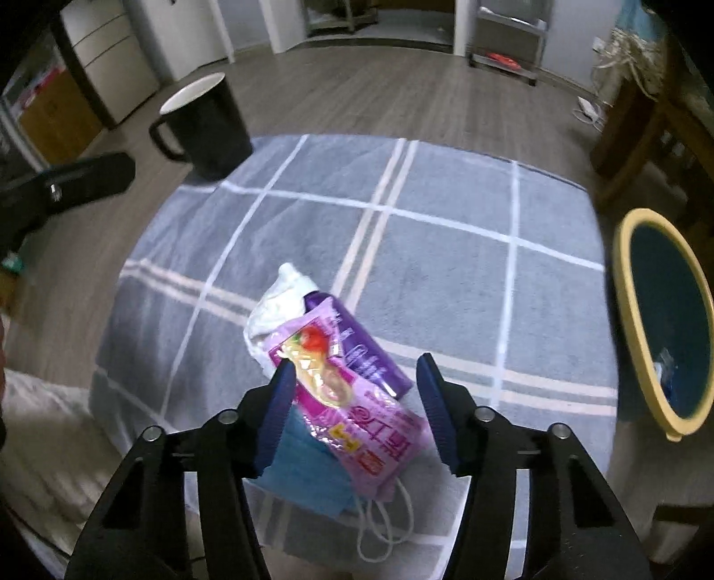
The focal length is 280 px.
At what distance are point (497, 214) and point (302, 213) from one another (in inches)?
7.11

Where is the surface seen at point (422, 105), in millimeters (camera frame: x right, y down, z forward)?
(205, -596, 703)

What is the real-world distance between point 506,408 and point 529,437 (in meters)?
0.108

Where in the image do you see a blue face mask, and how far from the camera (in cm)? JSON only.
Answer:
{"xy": [308, 473], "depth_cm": 13.2}

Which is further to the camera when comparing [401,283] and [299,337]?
[401,283]

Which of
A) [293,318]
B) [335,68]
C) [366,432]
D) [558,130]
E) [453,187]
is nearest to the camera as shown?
[366,432]

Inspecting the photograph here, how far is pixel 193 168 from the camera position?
301 millimetres

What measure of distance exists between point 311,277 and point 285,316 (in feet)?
0.175

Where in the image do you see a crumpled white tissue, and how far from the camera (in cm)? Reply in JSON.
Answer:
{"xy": [279, 308], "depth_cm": 17.4}

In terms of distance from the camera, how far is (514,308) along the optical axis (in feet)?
0.612

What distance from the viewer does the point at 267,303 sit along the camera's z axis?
0.178m

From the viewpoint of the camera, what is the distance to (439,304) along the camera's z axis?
19.6 cm

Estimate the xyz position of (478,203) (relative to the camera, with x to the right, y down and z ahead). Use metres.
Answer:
(0.112, -0.085, 0.230)

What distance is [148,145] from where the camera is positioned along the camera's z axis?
86.7 centimetres

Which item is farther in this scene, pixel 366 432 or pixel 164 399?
pixel 164 399

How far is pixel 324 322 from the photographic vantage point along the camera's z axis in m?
0.150

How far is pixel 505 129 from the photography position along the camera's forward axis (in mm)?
634

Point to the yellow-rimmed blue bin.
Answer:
(623, 286)

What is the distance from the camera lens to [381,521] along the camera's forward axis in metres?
0.133

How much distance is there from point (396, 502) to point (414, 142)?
334 millimetres

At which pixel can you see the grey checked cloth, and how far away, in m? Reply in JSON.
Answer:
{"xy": [446, 268], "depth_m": 0.207}
